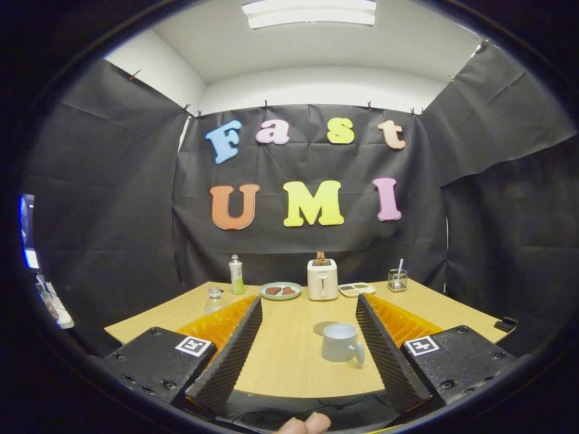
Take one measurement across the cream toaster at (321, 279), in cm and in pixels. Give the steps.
True size ≈ 12.0 cm
Edge pixels: (307, 280), (337, 278)
Size in pixels = sqrt((337 - 307)^2 + (280 - 278)^2) = 30 px
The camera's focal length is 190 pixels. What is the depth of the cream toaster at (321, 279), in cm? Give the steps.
Distance = focal length * true size / size in pixels = 190 * 12.0 / 30 = 76.0 cm
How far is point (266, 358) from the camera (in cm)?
32.2
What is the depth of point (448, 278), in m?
1.016
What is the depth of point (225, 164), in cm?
109.9
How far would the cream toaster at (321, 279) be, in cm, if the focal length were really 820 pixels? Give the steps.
Distance = focal length * true size / size in pixels = 820 * 12.0 / 30 = 328.0 cm
